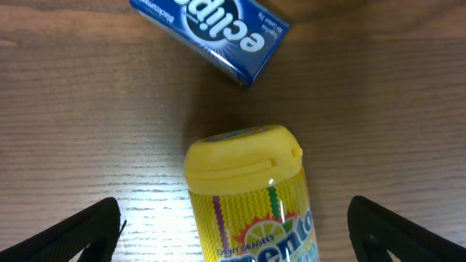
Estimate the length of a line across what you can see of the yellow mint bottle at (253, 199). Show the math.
True size ≈ 5.2 cm
Endpoints: (192, 209), (308, 191)
Apparent size = √((308 - 192)² + (209 - 191)²) = 117 px
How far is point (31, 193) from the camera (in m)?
0.149
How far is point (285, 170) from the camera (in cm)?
9.6
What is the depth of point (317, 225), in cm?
15.4
